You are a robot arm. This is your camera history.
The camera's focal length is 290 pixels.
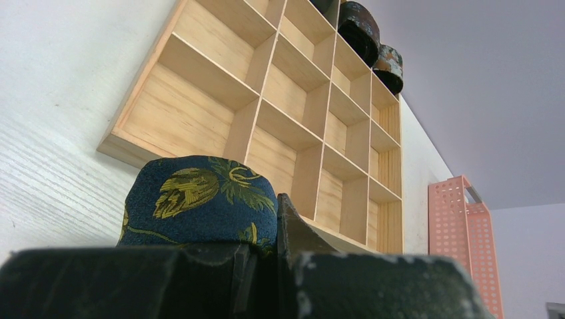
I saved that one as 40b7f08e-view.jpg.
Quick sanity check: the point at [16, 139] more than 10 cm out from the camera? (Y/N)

Y

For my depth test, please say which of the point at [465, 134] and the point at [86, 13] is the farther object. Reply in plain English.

Probably the point at [465, 134].

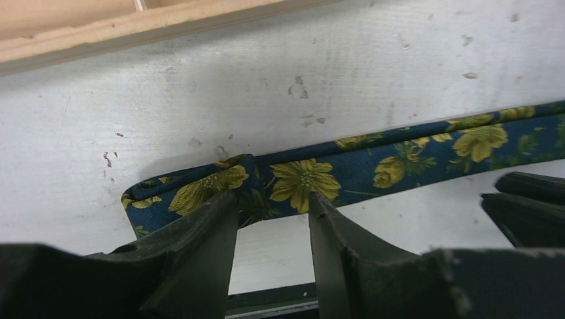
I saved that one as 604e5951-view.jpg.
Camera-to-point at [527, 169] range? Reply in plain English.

About 23.7 cm from the camera.

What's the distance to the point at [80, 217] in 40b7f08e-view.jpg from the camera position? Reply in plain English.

Approximately 22.1 cm.

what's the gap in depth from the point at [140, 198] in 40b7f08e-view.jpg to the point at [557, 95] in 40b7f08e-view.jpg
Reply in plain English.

Around 53.1 cm, I think.

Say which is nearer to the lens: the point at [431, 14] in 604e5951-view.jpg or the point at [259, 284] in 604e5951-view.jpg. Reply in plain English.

It looks like the point at [431, 14] in 604e5951-view.jpg is nearer.

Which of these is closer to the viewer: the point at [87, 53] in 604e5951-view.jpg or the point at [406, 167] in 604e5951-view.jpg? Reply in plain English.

The point at [87, 53] in 604e5951-view.jpg is closer.

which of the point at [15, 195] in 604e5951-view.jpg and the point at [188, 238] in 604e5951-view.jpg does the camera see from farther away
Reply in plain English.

I think the point at [15, 195] in 604e5951-view.jpg.

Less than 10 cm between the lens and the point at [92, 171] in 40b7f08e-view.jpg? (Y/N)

N

